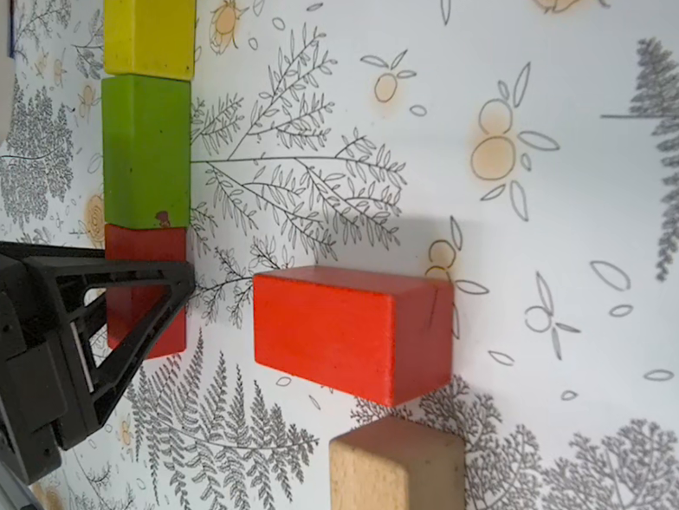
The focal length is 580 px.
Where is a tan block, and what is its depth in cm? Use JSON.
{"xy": [395, 462], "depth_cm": 15.9}
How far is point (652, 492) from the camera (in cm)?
13.7
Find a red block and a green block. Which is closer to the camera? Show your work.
Red block: pixel (354, 329), depth ≈ 16.3 cm
Green block: pixel (146, 104), depth ≈ 24.8 cm
Compare the depths: 16.3 < 24.8
Answer: red block
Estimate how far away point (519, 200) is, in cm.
15.4
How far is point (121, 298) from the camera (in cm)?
26.5
